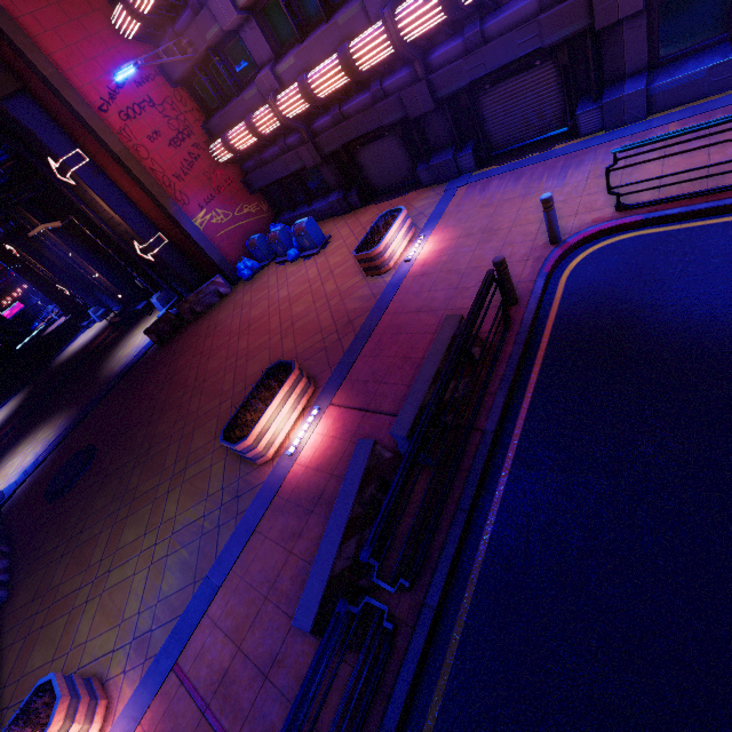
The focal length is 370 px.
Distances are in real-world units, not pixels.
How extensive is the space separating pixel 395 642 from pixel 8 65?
66.1 feet

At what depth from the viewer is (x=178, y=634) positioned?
602 centimetres

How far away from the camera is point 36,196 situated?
1781 cm

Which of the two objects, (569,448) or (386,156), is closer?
(569,448)

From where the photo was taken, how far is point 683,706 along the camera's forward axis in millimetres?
3189

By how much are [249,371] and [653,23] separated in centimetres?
1288

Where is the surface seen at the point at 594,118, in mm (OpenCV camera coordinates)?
(5962, -6470, 9562)

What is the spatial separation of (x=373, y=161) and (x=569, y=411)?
489 inches

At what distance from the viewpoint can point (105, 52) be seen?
13.0m

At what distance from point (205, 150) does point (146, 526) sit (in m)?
15.1

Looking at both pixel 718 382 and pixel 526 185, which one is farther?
pixel 526 185

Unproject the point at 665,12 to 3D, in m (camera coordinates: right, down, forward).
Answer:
(6.64, -7.86, 8.12)

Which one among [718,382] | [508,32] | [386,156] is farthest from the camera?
[386,156]

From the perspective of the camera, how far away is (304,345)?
1017cm

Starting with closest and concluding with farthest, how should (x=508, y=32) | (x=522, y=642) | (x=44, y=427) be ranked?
(x=522, y=642), (x=508, y=32), (x=44, y=427)

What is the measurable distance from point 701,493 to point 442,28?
11.5 m

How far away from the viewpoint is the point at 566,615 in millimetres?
3953

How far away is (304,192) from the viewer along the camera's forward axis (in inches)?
656

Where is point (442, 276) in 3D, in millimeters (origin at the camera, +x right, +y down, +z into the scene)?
(1877, -2215, 9031)

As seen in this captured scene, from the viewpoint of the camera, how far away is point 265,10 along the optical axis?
11734 millimetres

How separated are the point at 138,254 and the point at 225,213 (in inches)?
200

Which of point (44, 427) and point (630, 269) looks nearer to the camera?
point (630, 269)

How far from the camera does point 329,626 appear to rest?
3.66 m
